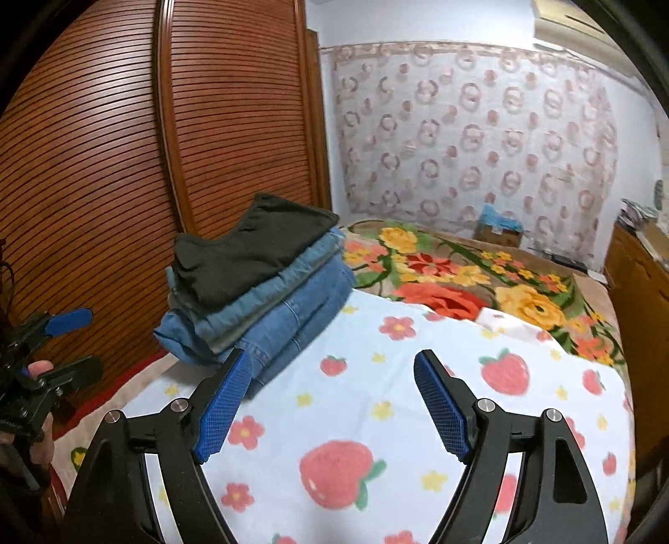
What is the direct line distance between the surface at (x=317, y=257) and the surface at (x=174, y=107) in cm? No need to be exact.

~70 centimeters

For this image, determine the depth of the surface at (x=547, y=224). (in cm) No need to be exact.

~136 centimeters

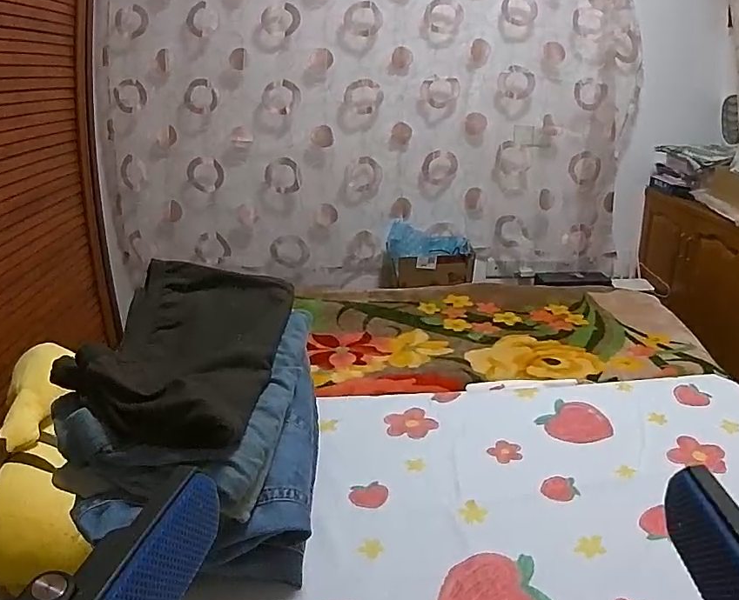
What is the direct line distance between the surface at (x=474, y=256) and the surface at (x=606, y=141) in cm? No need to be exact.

~77 centimeters

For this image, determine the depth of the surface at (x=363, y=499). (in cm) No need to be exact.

~44 centimeters

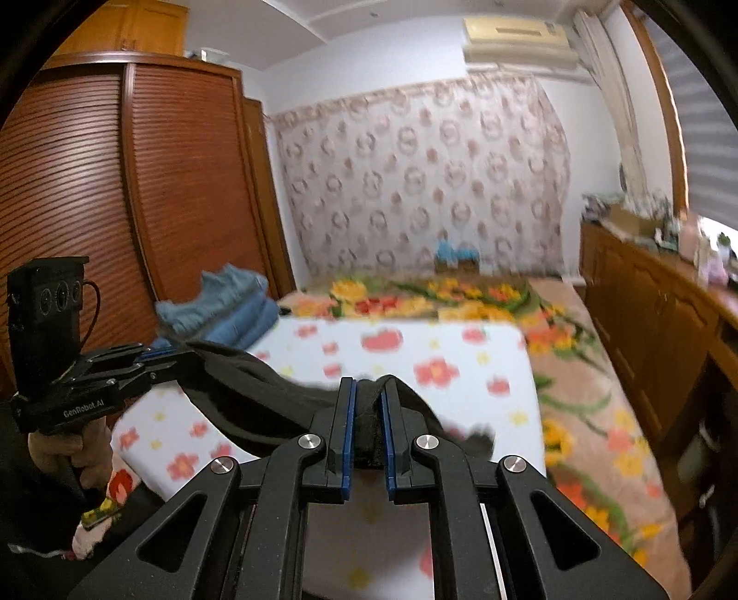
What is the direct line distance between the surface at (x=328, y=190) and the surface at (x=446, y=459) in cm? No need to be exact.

~241 centimeters

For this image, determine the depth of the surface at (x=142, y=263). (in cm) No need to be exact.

~78 centimeters

